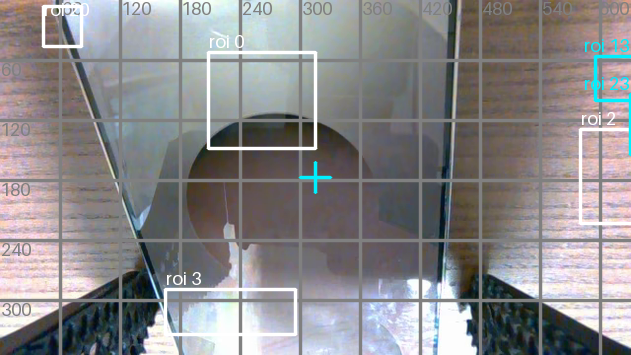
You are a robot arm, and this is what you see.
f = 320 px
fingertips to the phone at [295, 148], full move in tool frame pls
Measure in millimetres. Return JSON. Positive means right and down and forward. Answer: {"right_mm": -4, "down_mm": -46, "forward_mm": -3}
